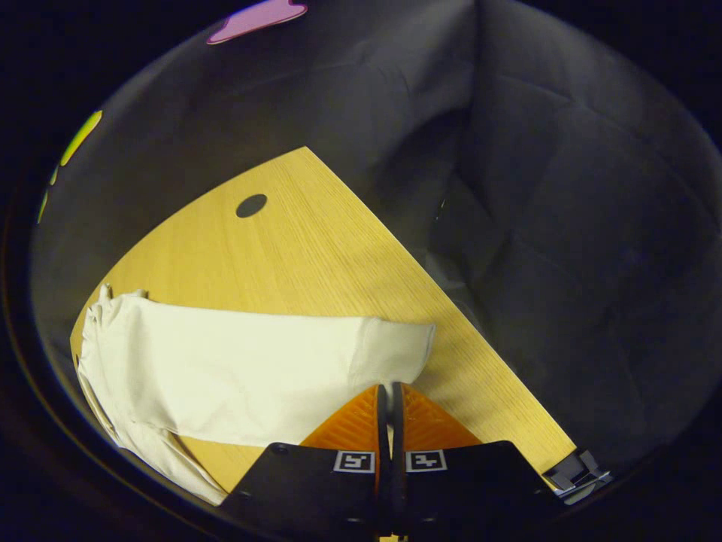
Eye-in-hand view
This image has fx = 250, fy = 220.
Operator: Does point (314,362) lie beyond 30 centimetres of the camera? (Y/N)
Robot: N
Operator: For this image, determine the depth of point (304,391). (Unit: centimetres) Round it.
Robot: Approximately 18 centimetres
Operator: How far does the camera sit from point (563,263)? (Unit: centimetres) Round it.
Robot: Approximately 32 centimetres
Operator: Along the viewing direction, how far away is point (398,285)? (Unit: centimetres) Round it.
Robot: Approximately 23 centimetres
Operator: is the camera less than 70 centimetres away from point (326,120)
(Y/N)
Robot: Y
